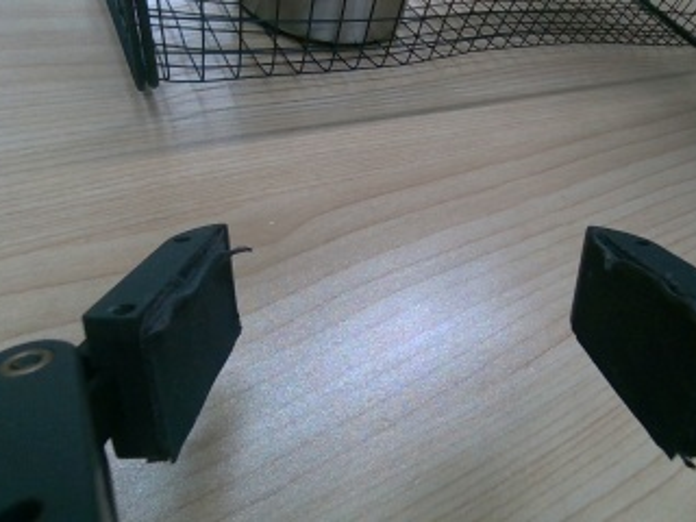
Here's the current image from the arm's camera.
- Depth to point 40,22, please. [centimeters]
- The depth is 19.4 cm.
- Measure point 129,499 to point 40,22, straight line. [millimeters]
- About 188 mm.
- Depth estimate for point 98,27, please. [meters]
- Approximately 0.199 m.
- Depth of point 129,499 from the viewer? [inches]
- 4.1 in, roughly.
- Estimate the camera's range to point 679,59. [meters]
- Somewhere near 0.296 m.
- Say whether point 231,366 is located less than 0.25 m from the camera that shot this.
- Yes
